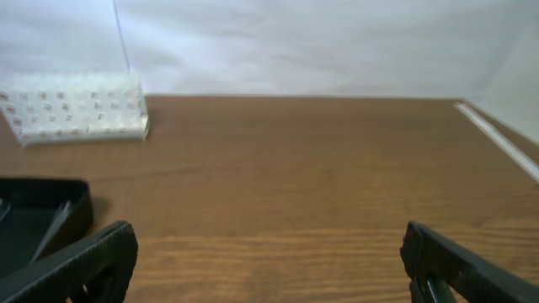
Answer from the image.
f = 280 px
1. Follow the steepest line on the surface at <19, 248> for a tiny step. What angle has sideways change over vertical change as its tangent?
89 deg
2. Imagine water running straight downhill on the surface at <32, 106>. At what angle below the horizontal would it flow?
88 deg
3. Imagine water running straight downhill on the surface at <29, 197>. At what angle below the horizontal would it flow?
81 deg
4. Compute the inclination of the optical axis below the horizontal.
34 deg
